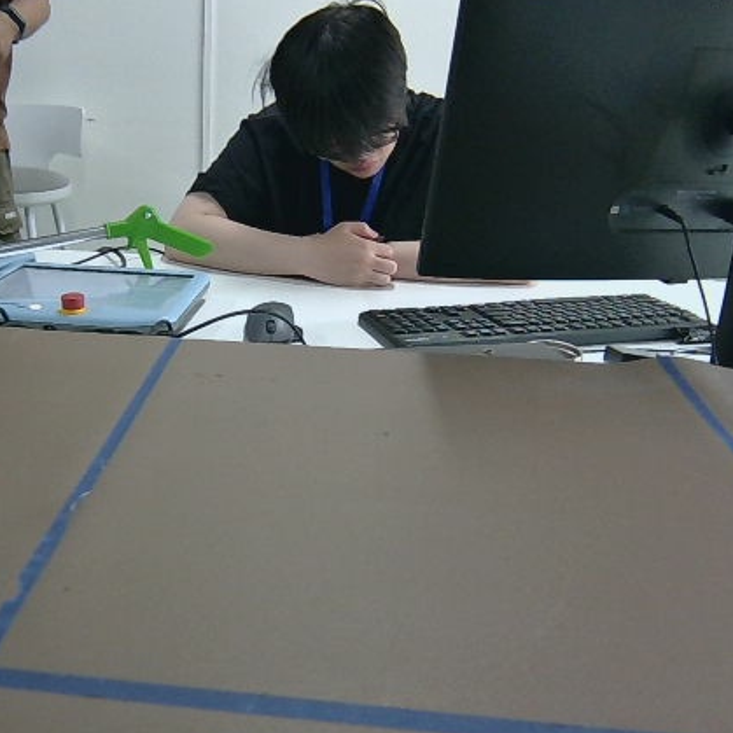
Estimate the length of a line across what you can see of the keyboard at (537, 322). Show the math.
Real size ≈ 44.9 cm
Edges: (365, 330), (697, 316)
Size in pixels = √((697 − 365)² + (330 − 316)²) = 332 px
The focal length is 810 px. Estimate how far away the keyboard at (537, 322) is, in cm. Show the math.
Distance = focal length × real size ÷ size in pixels = 810 × 44.9 ÷ 332 = 109.5 cm
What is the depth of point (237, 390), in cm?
59.5
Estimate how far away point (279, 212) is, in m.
1.399
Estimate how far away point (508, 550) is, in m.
0.413
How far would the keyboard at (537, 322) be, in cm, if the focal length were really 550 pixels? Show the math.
Distance = focal length × real size ÷ size in pixels = 550 × 44.9 ÷ 332 = 74.4 cm
